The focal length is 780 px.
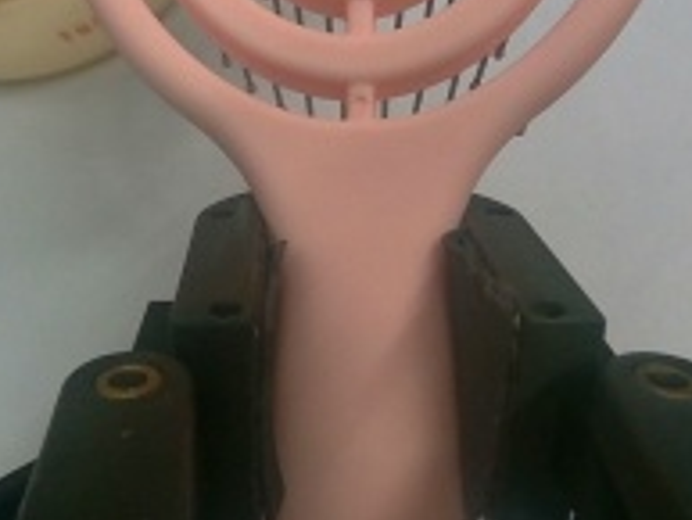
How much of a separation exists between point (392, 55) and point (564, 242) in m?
0.120

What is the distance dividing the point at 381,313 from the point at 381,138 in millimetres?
19

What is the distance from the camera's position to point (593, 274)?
0.188m

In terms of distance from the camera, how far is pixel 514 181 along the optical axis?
0.647 feet

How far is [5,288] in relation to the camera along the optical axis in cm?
18.6

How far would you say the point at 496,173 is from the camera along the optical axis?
19.8cm

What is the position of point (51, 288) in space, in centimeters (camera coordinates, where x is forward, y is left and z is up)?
(18.6, 7.2, -0.7)

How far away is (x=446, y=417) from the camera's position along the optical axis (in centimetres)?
8.7

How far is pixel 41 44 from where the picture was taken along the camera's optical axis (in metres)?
0.188

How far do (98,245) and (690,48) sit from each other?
163 millimetres

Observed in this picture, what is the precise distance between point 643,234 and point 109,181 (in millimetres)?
133

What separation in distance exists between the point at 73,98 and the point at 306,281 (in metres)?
0.150

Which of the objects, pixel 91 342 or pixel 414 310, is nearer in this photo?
pixel 414 310

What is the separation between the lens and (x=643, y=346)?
0.182 metres

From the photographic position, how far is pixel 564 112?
205 millimetres

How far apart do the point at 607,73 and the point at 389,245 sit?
15.1cm

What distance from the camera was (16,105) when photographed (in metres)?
0.206

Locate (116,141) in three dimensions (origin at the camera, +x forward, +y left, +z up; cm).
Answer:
(20.2, 6.1, 3.2)

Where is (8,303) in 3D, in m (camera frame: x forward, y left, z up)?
(0.185, 0.083, -0.011)
